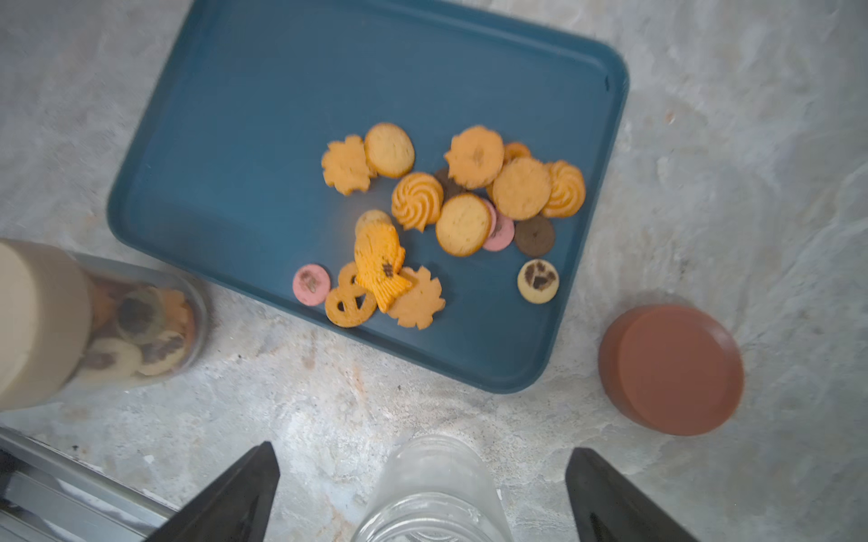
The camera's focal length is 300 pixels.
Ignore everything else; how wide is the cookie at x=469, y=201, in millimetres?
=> ~38 millimetres
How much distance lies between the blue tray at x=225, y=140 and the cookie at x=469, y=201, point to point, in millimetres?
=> ~221 millimetres
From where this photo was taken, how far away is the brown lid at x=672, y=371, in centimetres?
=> ~20.3 centimetres
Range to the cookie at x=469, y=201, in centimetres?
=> ~21.9 centimetres
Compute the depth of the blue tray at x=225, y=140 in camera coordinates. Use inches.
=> ~10.5 inches
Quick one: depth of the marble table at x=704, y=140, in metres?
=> ~0.236 metres
